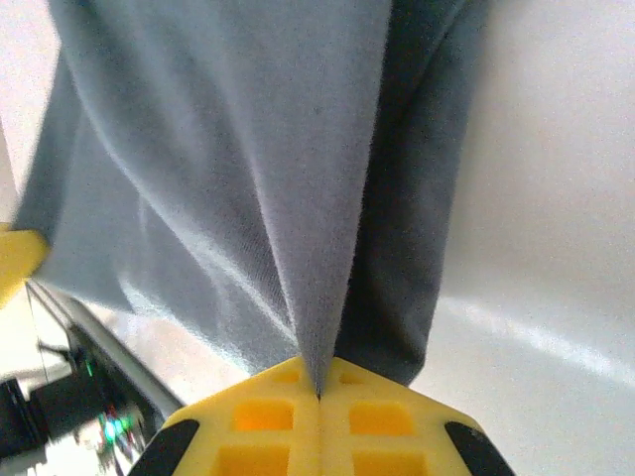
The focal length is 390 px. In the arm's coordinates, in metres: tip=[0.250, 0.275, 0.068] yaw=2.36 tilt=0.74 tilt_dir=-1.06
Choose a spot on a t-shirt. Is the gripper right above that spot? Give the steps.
T-shirt: pixel (227, 149)
Spot straight below the gripper: (414, 311)
Offset right in the picture: about -0.072 m
Offset up in the picture: about 0.050 m
Picture right, in the arm's axes = (cos(yaw), sin(yaw)) = (cos(2.36), sin(2.36)) = (-0.710, 0.704)
Picture up, in the arm's axes = (-sin(yaw), cos(yaw)) = (-0.704, -0.710)
Move = offset right * picture right + offset up * picture up = -0.072 * (-0.710, 0.704) + 0.050 * (-0.704, -0.710) = (0.016, -0.086) m
Target = tip + move = (0.250, 0.275) + (0.016, -0.086) = (0.266, 0.189) m
Length of the move = sqrt(0.016^2 + (-0.086)^2) = 0.087 m
Lined up (within 0.02 m)? 0.087 >= 0.02, so no
